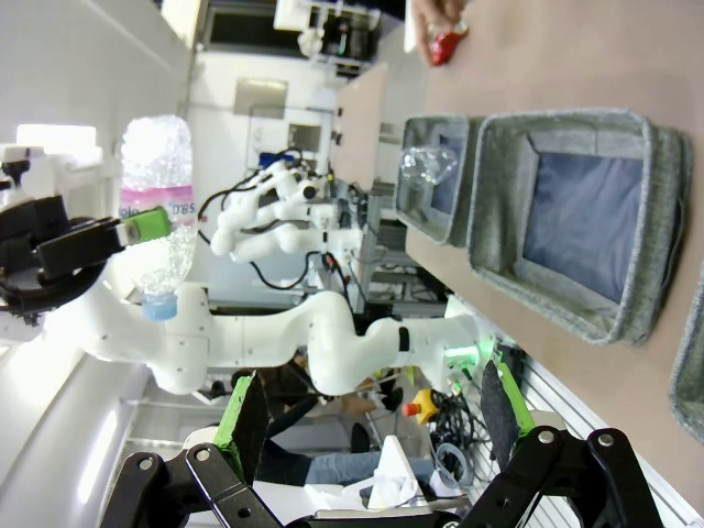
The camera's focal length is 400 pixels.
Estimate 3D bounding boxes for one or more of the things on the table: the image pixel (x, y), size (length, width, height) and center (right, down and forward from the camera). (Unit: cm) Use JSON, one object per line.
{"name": "gray fabric basket", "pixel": [509, 146], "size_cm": [29.1, 22.4, 8.1], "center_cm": [24.7, -6.0, 41.5]}

